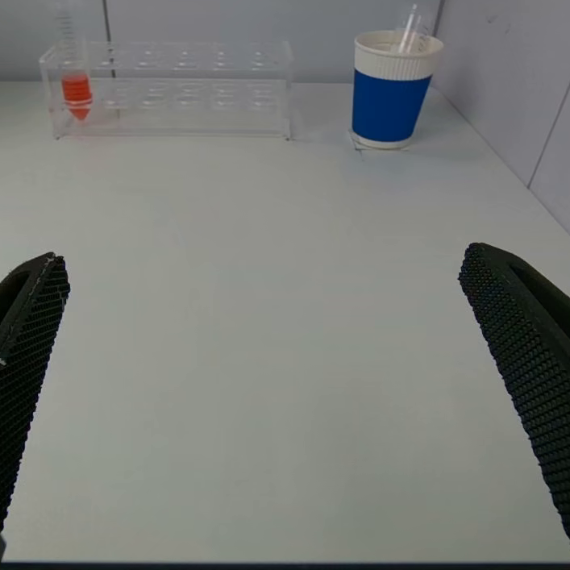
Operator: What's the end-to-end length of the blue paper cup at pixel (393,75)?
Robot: 111 mm
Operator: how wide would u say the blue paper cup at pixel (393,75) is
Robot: 63 mm
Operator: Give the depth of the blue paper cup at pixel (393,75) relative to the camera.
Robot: 452 mm
